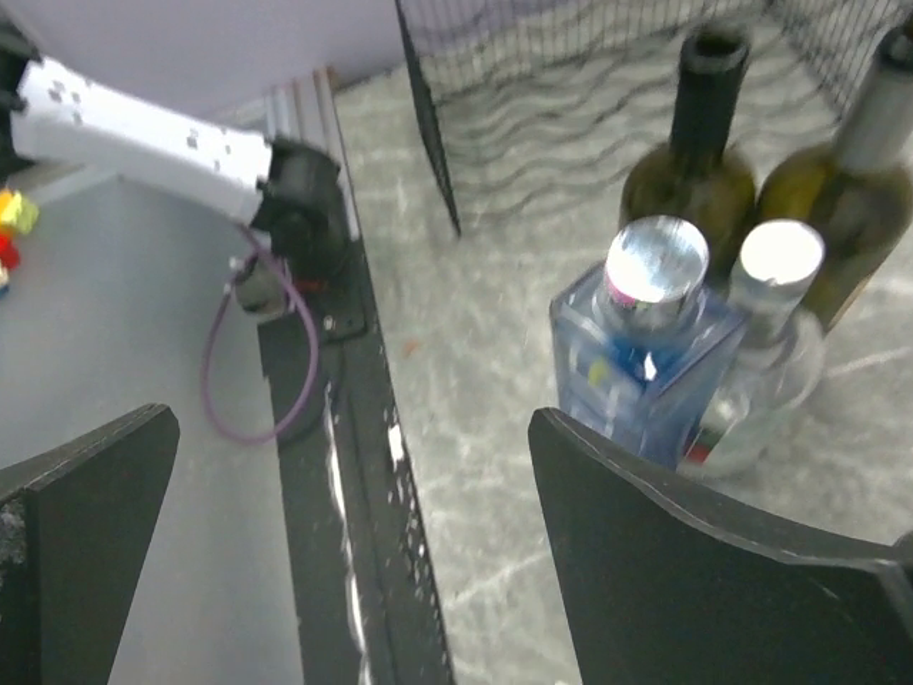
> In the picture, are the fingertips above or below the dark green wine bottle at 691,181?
In the picture, the fingertips are below the dark green wine bottle at 691,181.
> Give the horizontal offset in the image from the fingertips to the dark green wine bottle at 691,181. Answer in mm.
Close to 182 mm right.
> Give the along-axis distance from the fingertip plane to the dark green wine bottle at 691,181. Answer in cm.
About 20.6 cm.
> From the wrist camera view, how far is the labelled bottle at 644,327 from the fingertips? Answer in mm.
I'd put it at 139 mm.
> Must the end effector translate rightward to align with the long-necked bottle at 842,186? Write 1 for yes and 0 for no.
1
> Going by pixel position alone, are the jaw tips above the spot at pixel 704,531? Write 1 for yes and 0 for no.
1.
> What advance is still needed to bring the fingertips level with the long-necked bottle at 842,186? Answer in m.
0.184 m ahead.
